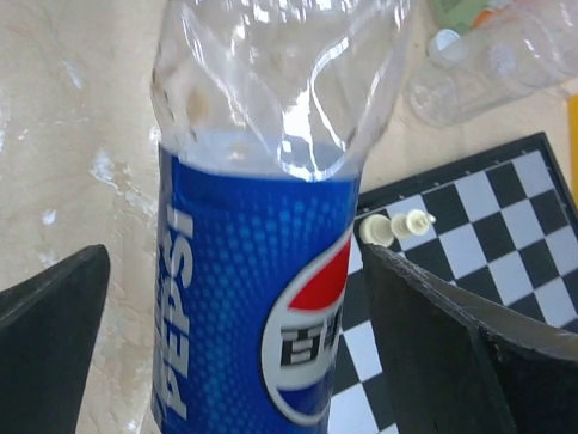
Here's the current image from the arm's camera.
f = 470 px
Question: Which lies at a greater distance from the gripper's fingertips, the bottle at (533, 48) or the blue label? Return JSON.
Answer: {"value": "bottle"}

Question: Locate the chessboard at (506, 239) first; is the blue label on its left or right side in the image? Return JSON.
Answer: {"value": "left"}

Question: Toward the blue label: does the chessboard at (506, 239) go closer to the camera or farther from the camera? Return JSON.
Answer: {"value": "closer"}

